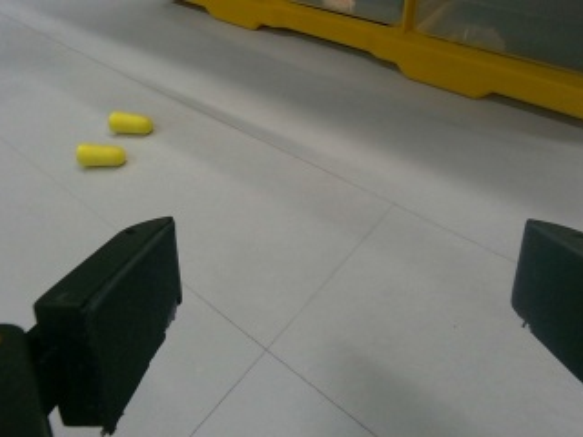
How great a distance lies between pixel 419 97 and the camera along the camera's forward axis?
25.3 cm

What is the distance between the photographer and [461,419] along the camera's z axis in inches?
5.08

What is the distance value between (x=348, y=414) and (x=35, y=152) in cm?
23.1

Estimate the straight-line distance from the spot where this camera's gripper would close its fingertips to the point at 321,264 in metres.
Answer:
0.064

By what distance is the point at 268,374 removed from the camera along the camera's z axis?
14.5 cm

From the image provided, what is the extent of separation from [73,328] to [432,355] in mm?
123

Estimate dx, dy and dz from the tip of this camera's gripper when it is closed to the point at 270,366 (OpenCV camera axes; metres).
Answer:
(-0.021, 0.048, 0.035)

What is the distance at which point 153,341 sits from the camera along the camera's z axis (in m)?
0.081

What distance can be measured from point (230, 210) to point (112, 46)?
0.224 m

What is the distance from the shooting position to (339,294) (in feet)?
0.538

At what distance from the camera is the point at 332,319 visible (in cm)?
15.7

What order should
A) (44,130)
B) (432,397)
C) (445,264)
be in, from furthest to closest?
(44,130) > (445,264) > (432,397)

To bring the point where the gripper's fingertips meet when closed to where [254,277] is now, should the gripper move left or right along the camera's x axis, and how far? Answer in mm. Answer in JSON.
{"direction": "left", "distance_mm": 30}

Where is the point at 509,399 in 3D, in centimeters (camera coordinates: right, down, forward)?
(7.5, 6.2, 13.2)

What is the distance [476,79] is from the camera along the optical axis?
0.237 meters

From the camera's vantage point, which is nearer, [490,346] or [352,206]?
[490,346]

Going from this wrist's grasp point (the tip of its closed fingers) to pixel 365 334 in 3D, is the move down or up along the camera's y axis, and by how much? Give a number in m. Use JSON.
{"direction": "down", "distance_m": 0.038}

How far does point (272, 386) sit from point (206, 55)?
10.18 inches

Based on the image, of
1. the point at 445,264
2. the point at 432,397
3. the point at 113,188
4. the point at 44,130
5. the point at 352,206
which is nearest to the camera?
the point at 432,397

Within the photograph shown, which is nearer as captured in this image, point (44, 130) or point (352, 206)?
point (352, 206)

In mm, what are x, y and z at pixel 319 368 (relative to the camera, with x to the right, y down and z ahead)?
(10, 55, 144)

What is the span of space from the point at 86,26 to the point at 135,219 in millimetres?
260

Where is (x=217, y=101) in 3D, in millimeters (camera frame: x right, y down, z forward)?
(-49, -78, 267)

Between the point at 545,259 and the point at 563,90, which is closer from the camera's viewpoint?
the point at 545,259

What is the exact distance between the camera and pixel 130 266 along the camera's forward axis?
0.074m

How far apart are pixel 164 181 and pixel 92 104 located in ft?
0.345

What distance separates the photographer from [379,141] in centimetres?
22.7
